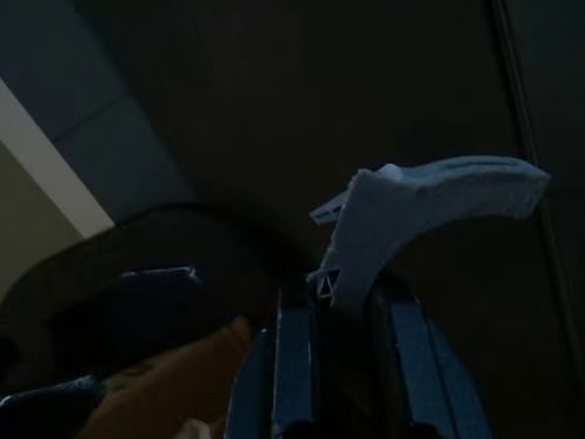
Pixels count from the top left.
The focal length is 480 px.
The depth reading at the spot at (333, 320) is 0.091m.
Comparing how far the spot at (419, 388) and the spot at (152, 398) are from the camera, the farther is the spot at (152, 398).
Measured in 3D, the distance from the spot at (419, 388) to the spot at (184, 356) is 0.565m.
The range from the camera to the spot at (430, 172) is 0.091m.
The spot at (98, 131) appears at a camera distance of 0.645m.
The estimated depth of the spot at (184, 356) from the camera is 0.595m.
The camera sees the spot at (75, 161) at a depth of 0.628m.
